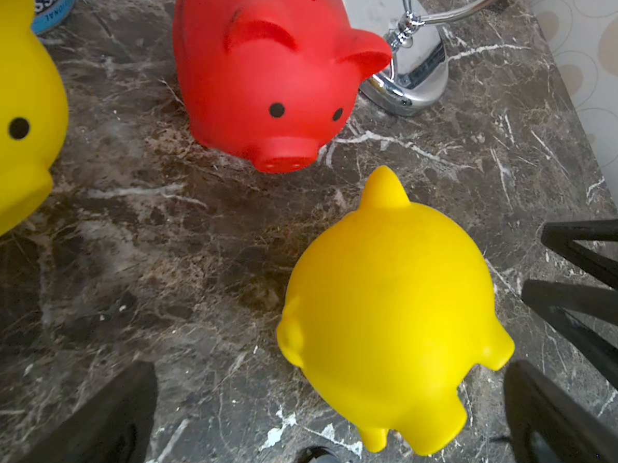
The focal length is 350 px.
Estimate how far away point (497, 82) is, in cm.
47.0
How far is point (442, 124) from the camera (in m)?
0.372
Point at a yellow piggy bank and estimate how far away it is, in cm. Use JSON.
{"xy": [389, 328], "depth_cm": 14.6}
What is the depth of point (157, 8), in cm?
23.8
